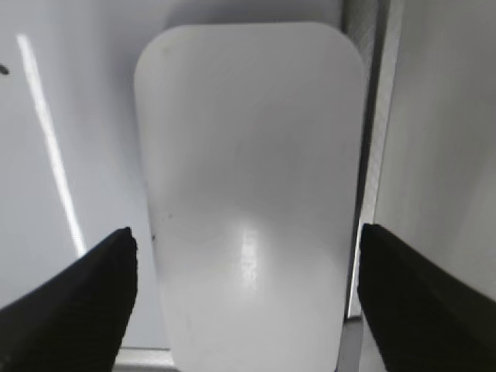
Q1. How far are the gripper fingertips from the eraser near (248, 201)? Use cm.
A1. 2.0

